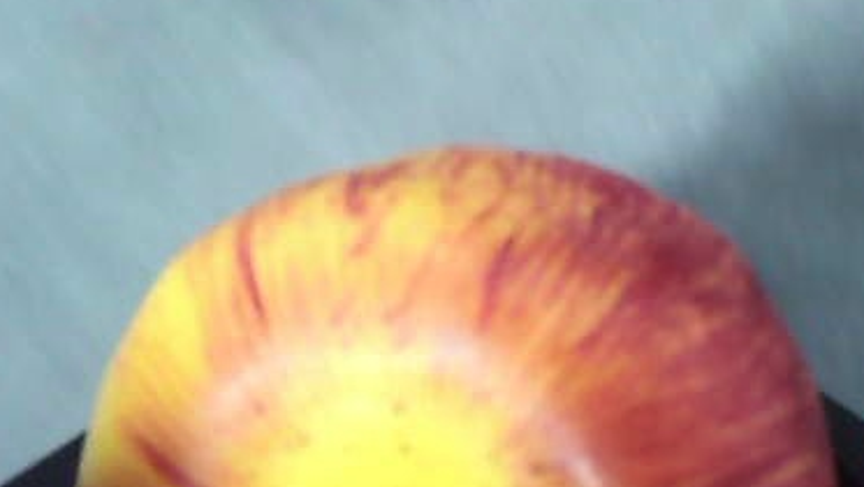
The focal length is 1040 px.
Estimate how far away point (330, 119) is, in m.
0.27
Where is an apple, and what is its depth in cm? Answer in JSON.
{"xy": [457, 446], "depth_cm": 7.4}
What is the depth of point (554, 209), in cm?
8.0
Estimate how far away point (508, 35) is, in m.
0.27
